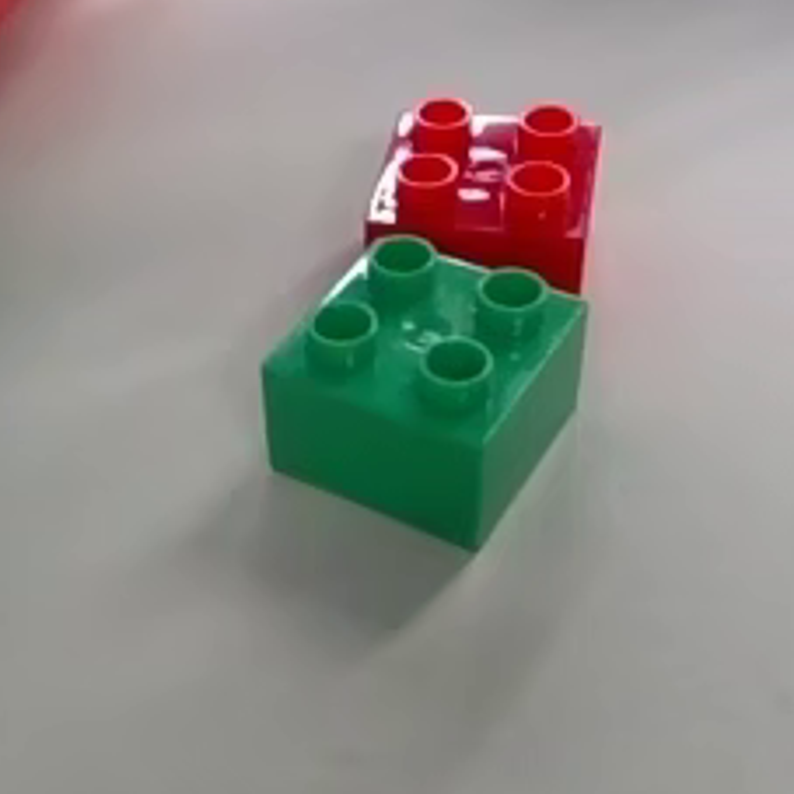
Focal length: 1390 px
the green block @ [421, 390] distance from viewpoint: 17.2 centimeters
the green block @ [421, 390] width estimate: 3.6 centimeters
